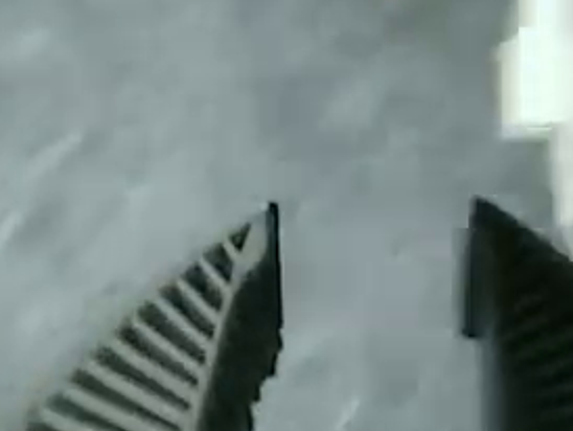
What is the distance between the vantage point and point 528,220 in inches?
7.33

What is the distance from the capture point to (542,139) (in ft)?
0.59

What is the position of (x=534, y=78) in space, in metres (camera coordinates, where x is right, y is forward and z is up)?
(0.046, 0.172, 0.026)

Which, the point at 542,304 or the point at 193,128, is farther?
the point at 193,128

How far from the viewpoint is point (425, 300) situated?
0.634ft

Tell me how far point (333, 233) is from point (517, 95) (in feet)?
0.15

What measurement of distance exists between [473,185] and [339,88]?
0.03 m

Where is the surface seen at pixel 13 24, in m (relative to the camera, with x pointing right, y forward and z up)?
(-0.056, 0.199, 0.040)

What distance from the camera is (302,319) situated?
0.20 meters

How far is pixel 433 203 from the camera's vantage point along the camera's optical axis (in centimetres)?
18.8

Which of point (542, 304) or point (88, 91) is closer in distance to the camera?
point (542, 304)

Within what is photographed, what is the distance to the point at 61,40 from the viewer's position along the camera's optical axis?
0.647ft

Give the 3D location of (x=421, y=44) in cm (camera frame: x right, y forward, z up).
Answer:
(2.6, 18.2, 3.3)

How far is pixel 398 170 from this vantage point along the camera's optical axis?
18.8cm

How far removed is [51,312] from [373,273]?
2.77 inches

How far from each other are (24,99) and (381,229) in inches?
3.12

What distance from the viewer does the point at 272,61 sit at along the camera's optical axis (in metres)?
0.19

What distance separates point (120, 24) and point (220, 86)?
0.02m

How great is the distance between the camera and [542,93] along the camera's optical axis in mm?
172
